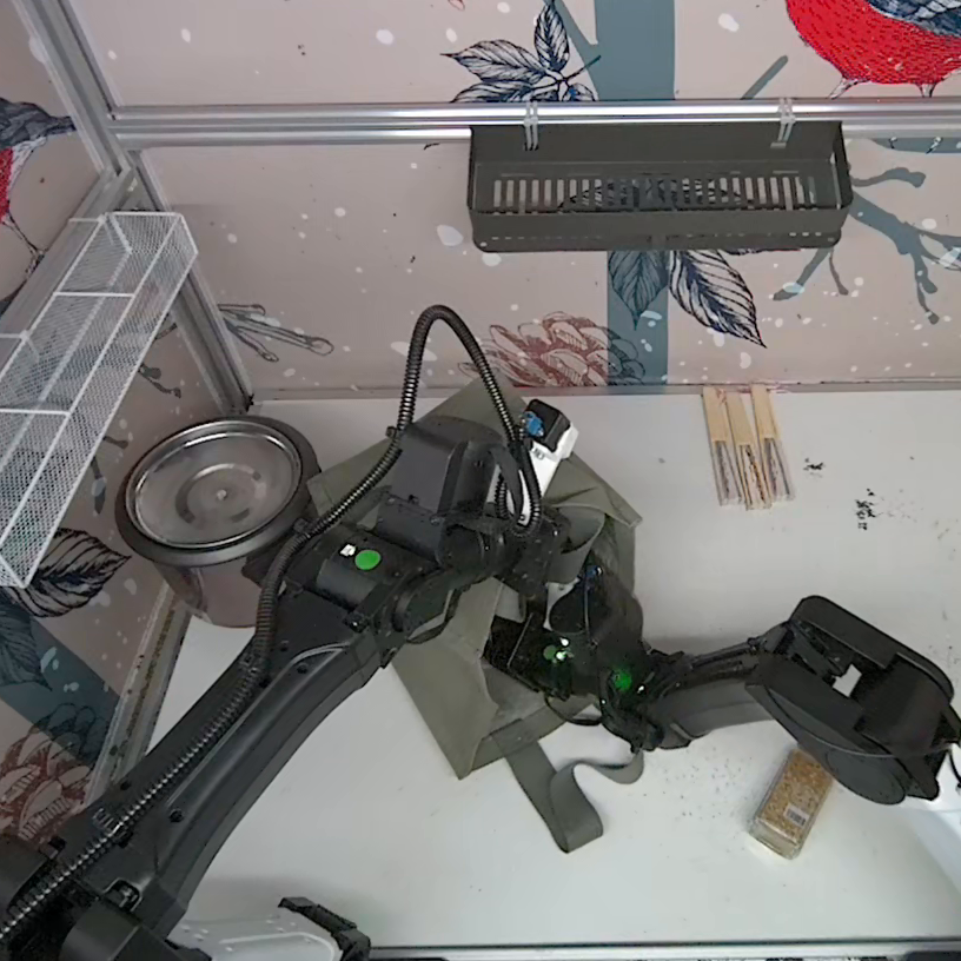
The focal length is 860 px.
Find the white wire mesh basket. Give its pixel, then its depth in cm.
(75, 350), 84.5 cm
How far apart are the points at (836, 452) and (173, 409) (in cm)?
88.6
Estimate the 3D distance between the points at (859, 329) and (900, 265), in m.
0.111
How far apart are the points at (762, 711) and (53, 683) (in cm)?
73.4
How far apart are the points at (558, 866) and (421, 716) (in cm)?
21.0
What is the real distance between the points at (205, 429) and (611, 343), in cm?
54.7
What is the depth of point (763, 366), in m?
1.253
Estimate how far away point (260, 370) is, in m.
1.244
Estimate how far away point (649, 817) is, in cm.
86.1
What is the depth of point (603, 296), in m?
1.154
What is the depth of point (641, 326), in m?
1.205
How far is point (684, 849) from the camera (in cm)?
83.6
